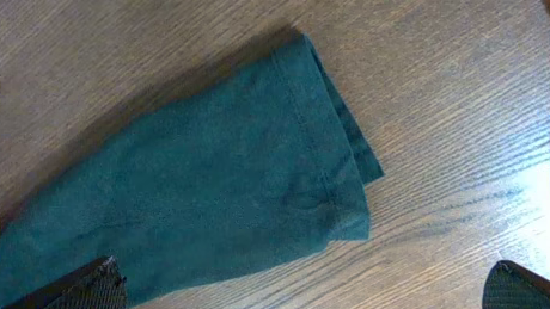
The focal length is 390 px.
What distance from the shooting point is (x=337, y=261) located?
27.7 cm

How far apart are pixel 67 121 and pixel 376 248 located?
24.3 centimetres

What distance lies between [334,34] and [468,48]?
82 millimetres

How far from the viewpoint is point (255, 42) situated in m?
0.252

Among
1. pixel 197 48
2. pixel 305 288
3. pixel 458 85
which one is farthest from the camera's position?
pixel 305 288

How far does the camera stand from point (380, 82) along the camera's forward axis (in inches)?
9.47

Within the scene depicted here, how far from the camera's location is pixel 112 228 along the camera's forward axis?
0.971 feet

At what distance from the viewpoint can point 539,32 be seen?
21.3 cm

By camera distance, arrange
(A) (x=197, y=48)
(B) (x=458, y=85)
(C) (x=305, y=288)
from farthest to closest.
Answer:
(C) (x=305, y=288)
(A) (x=197, y=48)
(B) (x=458, y=85)

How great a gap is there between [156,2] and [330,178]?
16.5 centimetres

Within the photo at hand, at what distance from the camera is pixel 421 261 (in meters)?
0.263

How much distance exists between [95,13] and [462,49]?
24.5 centimetres

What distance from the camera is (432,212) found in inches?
9.96

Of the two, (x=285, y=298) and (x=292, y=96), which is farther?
(x=285, y=298)

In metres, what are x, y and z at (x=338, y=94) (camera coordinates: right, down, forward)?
(0.042, -0.039, 0.247)

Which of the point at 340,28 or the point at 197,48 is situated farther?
the point at 197,48

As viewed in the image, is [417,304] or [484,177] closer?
[484,177]

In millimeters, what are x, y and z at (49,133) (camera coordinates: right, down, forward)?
(-169, -17, 304)

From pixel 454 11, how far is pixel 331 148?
11.2cm

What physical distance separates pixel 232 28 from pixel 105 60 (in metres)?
0.096

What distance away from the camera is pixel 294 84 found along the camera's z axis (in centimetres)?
23.8

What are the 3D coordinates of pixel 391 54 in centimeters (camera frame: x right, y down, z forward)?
(7.3, -6.3, 23.5)

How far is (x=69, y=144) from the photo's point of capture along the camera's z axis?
0.302 meters
